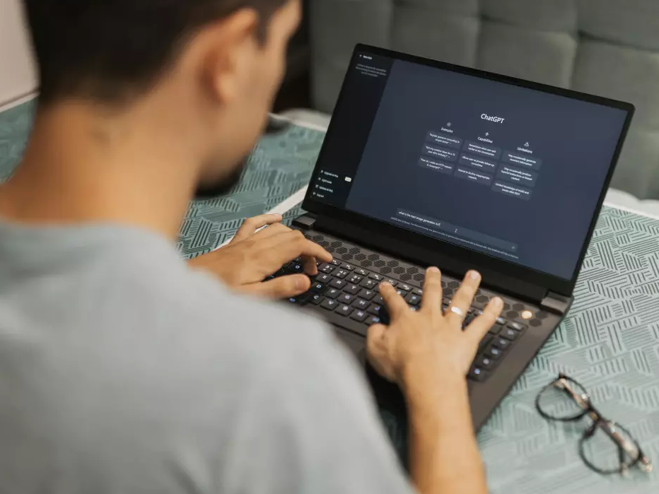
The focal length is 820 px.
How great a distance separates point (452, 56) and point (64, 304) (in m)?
1.32

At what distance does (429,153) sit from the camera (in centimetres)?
108

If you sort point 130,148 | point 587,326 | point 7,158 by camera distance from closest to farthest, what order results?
1. point 130,148
2. point 587,326
3. point 7,158

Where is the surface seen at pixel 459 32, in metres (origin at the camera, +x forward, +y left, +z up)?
(1.65, -0.26, 0.43)

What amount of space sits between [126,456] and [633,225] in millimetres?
914

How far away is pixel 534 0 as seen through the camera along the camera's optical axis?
153cm

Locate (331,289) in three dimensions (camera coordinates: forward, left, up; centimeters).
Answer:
(100, 0, -5)

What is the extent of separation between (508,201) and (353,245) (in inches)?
8.2

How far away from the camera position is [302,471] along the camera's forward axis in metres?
0.49

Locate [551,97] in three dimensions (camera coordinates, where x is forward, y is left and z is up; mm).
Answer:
(1015, -273, 185)

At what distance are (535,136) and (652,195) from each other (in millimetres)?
702

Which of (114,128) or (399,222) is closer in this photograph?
(114,128)

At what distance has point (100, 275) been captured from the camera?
51 centimetres

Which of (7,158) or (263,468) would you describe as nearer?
(263,468)

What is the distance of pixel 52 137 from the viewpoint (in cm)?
57

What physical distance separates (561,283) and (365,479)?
0.54 m

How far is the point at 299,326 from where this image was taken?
53 centimetres

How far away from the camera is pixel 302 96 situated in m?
2.91

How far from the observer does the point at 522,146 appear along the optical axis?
1018 millimetres

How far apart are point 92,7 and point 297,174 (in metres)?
0.79

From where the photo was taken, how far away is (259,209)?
124 centimetres

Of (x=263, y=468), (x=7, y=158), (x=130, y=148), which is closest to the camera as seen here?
(x=263, y=468)

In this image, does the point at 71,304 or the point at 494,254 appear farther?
the point at 494,254
